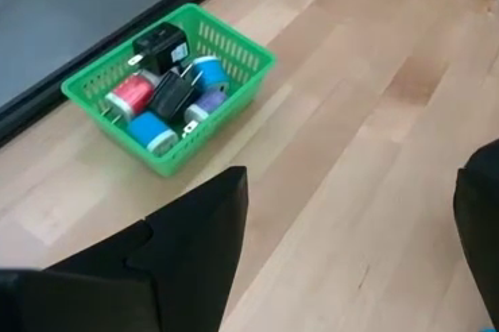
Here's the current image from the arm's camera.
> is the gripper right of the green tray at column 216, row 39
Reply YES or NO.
YES
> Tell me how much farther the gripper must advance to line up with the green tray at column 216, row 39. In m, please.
0.340 m forward.
